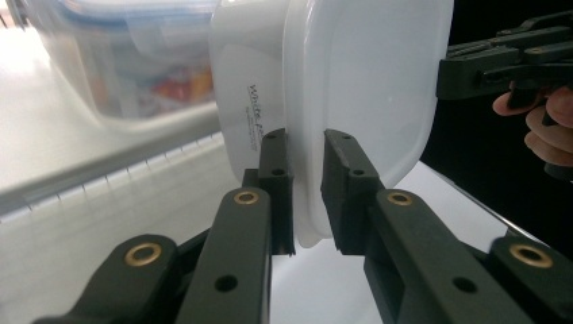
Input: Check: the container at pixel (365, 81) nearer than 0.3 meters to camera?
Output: Yes.
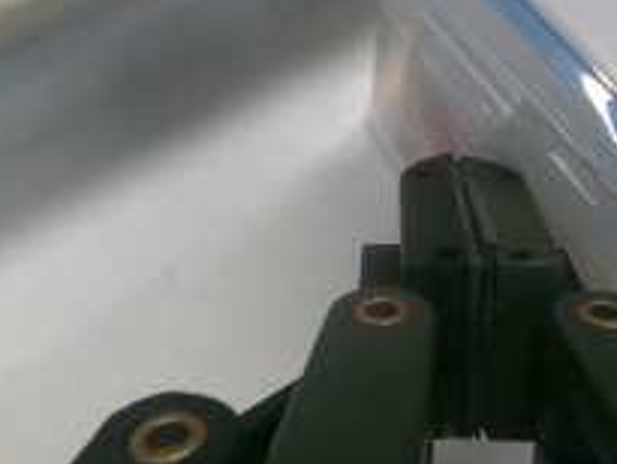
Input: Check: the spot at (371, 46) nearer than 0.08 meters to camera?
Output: No.
